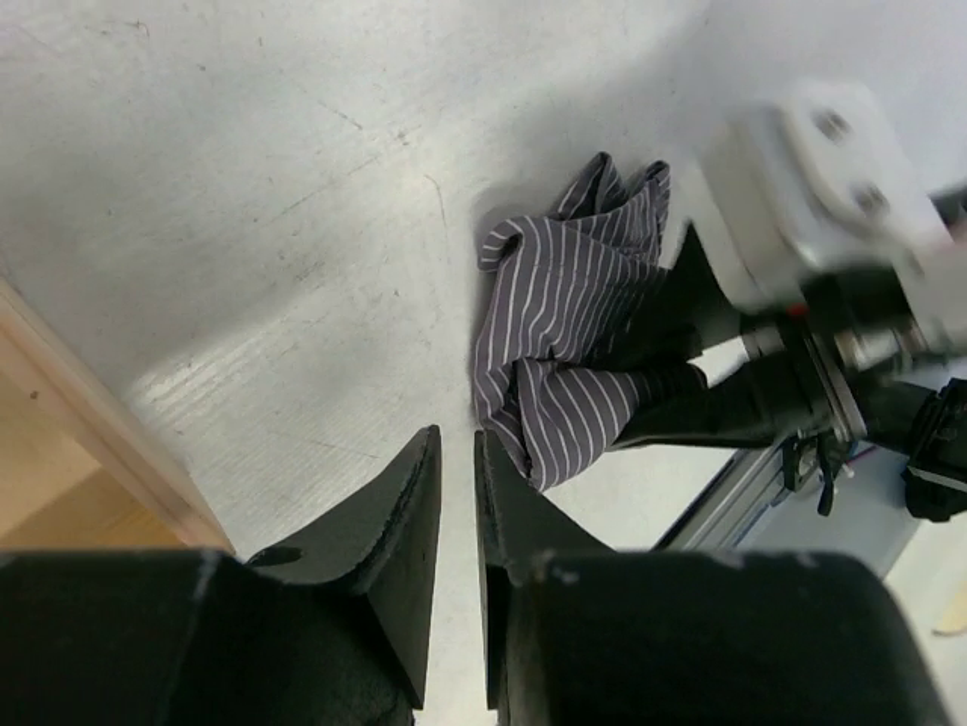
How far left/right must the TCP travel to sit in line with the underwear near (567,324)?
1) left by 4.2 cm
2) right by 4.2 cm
2)
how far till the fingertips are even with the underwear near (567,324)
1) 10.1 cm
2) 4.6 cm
1)
